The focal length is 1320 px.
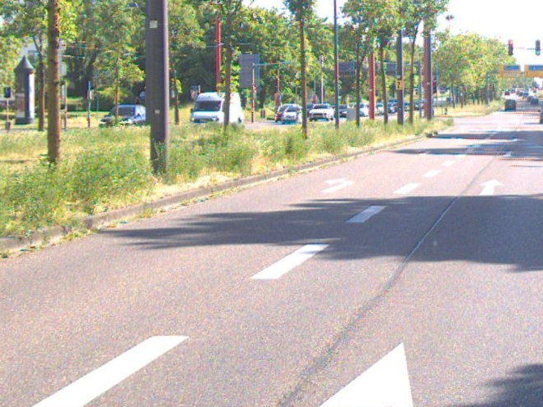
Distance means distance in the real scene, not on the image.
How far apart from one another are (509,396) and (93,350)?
8.87 ft

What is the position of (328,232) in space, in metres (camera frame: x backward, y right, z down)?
(-15.68, 0.67, 0.33)

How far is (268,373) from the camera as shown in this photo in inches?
300

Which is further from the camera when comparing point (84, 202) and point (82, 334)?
point (84, 202)

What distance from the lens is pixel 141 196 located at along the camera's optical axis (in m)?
19.1

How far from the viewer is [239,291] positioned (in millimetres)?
10950

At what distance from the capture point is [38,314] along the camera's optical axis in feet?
32.5

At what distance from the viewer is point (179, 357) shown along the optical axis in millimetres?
8252

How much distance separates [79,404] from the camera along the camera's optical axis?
7008 mm

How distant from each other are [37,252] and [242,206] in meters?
6.33

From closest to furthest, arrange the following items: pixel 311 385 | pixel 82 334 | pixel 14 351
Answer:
pixel 311 385 < pixel 14 351 < pixel 82 334

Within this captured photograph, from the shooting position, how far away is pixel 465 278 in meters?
11.6

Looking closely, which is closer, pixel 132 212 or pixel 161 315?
pixel 161 315

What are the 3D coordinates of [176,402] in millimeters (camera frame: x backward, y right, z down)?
(-6957, -471, 959)

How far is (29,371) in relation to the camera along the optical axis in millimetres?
7831

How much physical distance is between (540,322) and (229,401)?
314 cm

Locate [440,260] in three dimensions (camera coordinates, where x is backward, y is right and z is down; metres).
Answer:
(-13.00, 1.66, 0.54)

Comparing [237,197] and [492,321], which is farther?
[237,197]

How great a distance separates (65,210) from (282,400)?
9.32 m

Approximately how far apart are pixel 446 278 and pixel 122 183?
7.06m

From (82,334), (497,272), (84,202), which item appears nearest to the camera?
(82,334)

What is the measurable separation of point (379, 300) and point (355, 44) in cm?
3861

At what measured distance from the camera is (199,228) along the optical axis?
1639 cm
